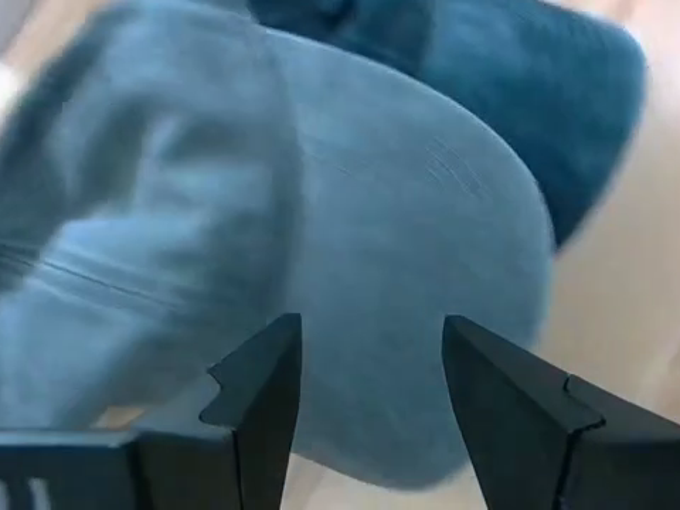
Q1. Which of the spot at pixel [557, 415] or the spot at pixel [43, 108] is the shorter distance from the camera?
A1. spot at pixel [557, 415]

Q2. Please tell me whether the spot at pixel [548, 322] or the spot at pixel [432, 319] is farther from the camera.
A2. spot at pixel [548, 322]

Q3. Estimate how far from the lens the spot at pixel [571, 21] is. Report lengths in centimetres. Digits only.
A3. 16.8

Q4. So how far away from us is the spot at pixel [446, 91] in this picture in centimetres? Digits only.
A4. 16.6

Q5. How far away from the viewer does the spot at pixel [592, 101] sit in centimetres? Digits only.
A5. 16.2

